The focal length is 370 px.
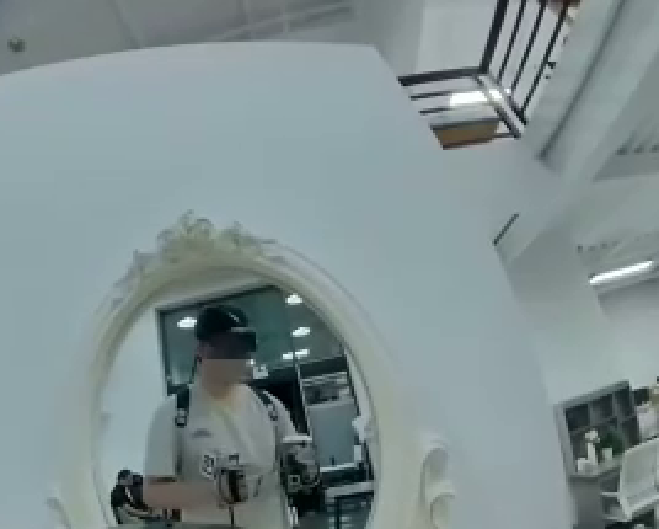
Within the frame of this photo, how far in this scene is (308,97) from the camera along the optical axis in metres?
0.817

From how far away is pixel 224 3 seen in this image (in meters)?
4.128

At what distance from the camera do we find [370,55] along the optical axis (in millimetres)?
916

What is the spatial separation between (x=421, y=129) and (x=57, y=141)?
85.3 cm

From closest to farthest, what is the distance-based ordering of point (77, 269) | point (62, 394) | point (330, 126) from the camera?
point (62, 394) < point (77, 269) < point (330, 126)

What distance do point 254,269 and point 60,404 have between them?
0.413 meters

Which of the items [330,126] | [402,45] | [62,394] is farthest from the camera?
[402,45]

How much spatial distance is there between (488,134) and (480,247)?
277.5 cm

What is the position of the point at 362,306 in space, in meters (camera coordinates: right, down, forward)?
(0.050, 0.061, 0.581)

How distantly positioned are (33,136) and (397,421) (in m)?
1.098

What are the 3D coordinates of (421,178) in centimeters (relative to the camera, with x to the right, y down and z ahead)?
(17.1, -15.6, 73.4)

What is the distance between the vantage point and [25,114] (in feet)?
2.776

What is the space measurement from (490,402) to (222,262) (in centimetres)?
46.8

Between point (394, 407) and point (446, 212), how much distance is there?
355mm

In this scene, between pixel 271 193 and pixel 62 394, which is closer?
pixel 62 394

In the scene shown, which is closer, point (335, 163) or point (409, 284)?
point (409, 284)

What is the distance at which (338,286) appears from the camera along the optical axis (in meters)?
0.587

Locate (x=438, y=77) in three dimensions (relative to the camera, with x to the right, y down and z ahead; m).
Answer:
(0.996, -1.567, 3.301)

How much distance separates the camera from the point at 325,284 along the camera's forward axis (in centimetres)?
58.6

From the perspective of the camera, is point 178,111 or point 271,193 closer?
point 271,193

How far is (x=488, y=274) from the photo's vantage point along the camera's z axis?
0.665 metres

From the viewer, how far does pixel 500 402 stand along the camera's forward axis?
0.562 m

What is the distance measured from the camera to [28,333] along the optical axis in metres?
0.537
